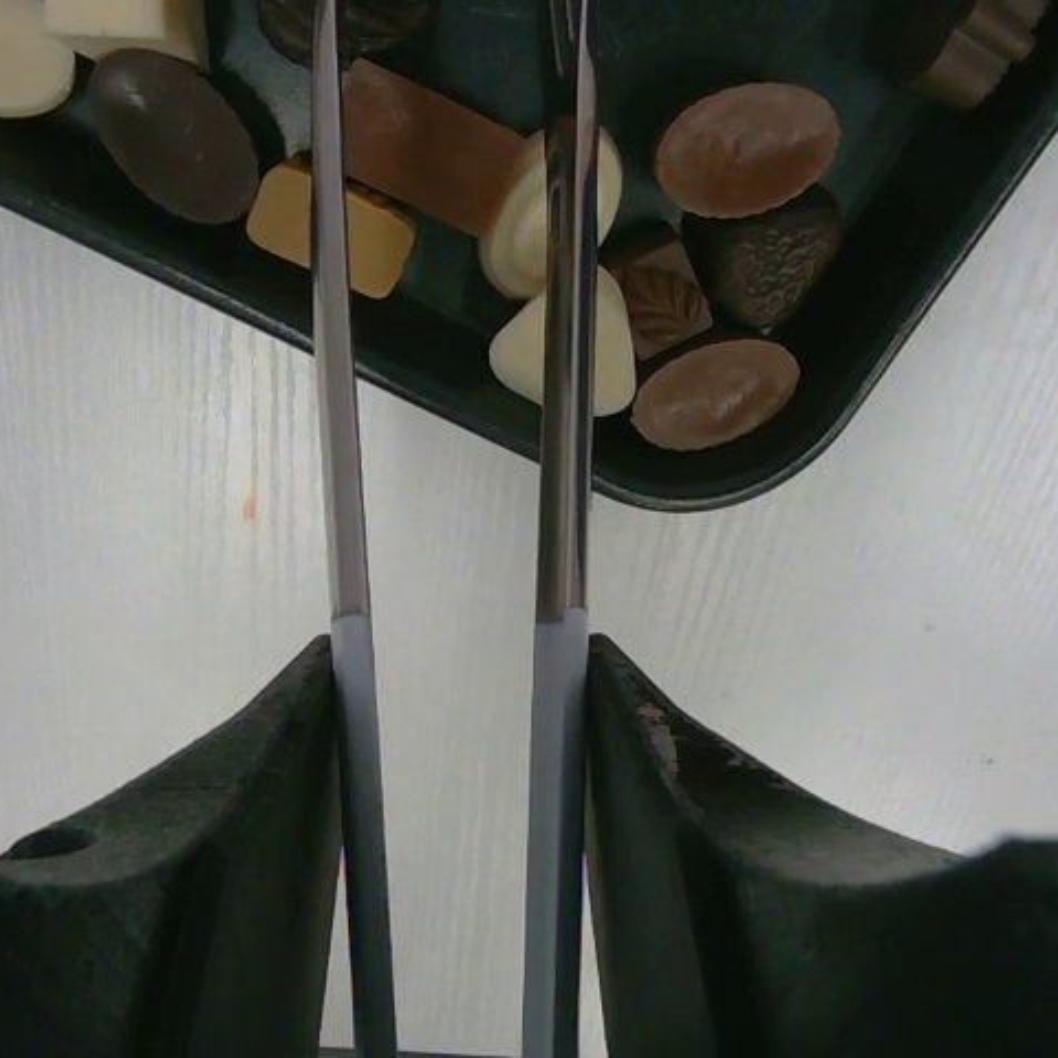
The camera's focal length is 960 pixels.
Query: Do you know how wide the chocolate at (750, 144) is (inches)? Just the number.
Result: 1.0
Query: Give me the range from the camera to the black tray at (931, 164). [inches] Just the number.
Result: 7.7
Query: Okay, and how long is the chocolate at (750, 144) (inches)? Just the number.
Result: 1.4
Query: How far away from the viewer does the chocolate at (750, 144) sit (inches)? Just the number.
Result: 7.3
